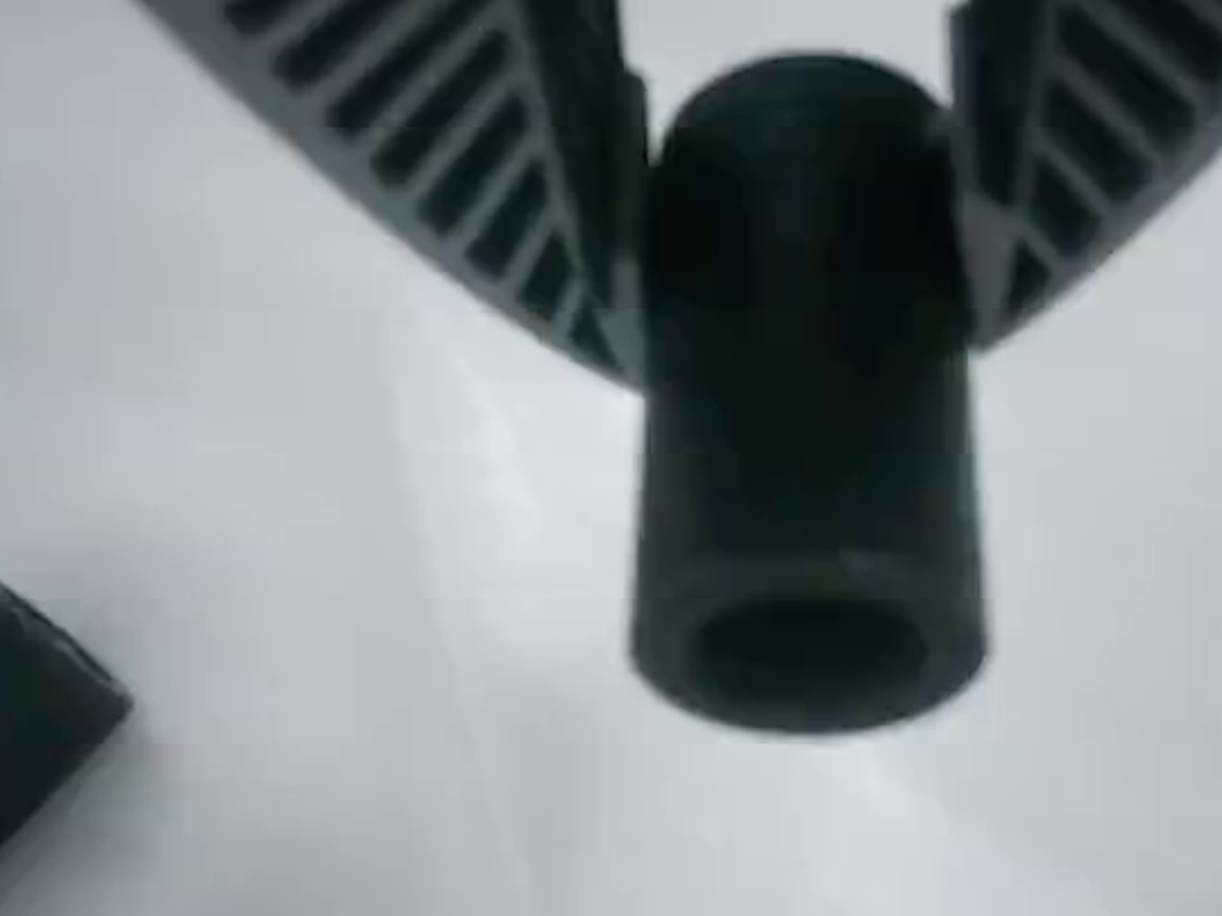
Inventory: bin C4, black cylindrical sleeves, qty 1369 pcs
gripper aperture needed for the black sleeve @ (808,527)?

Approximately 0.037 meters

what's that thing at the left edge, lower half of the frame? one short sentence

It's a dark object with a square-looking corner, mostly out of frame, so I can't tell exactly what it is.

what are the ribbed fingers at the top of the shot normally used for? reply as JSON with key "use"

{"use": "gripping and holding objects"}

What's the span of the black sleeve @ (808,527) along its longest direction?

Approximately 0.080 meters

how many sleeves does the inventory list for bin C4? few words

1369 pcs

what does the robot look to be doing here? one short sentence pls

It seems to be picking up or moving a dark hollow cylinder over a white surface.

